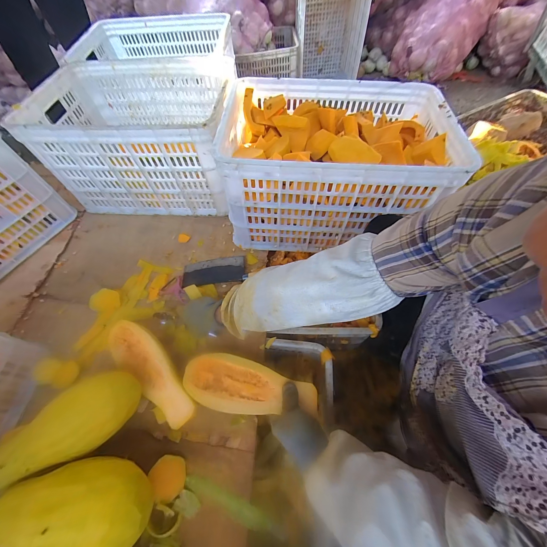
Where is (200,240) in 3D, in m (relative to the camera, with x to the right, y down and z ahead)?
(-0.227, -0.103, 0.756)

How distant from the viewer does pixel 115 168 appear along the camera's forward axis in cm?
67.6

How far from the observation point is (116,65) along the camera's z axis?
0.76m

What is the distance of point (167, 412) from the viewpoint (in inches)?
19.42

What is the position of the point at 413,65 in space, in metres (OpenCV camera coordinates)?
(0.901, -1.338, 1.575)

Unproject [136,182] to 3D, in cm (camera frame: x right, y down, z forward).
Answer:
(-40.1, -26.6, 71.3)

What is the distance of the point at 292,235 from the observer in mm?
679

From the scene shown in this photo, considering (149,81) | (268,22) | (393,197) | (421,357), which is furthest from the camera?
(268,22)

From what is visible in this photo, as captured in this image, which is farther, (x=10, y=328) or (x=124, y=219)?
(x=124, y=219)

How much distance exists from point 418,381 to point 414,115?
0.71 m

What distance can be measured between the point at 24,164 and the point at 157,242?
15.36 inches

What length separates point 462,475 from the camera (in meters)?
0.36

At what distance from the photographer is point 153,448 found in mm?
494

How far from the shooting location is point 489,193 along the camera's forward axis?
0.21m

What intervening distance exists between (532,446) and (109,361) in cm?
72.9

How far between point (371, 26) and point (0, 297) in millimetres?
2670

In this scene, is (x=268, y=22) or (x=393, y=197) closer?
(x=393, y=197)

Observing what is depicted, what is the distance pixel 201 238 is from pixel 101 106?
2.077ft

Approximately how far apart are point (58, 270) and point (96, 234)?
15.0 centimetres

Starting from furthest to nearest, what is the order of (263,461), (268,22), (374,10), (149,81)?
(374,10), (268,22), (149,81), (263,461)

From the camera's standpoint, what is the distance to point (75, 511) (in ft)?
1.14

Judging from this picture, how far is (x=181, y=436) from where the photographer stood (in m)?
0.50

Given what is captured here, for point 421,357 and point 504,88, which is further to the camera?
point 504,88
